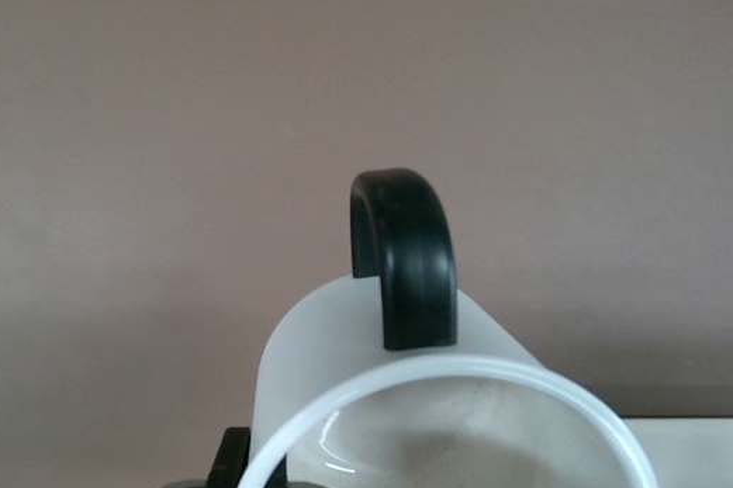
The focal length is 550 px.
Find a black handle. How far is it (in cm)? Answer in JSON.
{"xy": [400, 228], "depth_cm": 11.7}
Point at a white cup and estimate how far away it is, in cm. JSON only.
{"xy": [466, 435], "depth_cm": 18.7}
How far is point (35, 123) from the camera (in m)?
0.41
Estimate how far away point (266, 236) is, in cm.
40.6
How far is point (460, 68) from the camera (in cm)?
40.5
